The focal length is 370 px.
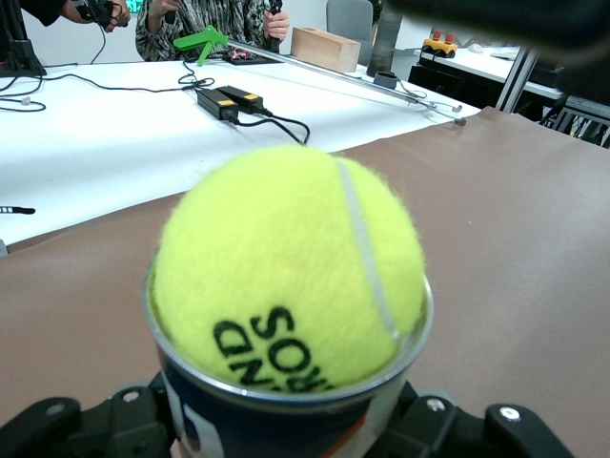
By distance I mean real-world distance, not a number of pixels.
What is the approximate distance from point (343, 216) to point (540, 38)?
89 millimetres

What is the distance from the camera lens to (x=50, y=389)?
26.5 cm

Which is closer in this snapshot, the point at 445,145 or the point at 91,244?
the point at 91,244

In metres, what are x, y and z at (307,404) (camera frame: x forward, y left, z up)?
(0.077, 0.000, -0.036)

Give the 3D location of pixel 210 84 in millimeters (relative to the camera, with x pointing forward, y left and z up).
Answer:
(907, 241, 366)

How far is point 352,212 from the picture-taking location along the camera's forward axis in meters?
0.080

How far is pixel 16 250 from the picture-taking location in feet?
1.247

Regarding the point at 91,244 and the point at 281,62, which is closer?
the point at 91,244

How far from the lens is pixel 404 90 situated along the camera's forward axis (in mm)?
1093

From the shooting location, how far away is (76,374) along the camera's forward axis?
27.6 cm

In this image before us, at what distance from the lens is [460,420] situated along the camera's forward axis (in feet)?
0.331

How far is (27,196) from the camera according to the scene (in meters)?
0.462

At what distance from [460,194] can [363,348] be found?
568mm

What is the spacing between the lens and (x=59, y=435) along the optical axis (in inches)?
3.65

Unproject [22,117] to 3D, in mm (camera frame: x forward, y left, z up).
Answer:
(636, 496, 200)

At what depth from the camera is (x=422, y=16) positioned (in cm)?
12.1

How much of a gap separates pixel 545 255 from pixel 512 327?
0.549ft

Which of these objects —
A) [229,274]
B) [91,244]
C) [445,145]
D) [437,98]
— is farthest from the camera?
[437,98]

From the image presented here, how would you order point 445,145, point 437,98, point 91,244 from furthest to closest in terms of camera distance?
point 437,98, point 445,145, point 91,244

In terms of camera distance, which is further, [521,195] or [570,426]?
[521,195]

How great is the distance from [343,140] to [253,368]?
2.269ft

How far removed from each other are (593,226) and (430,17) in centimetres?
60.0
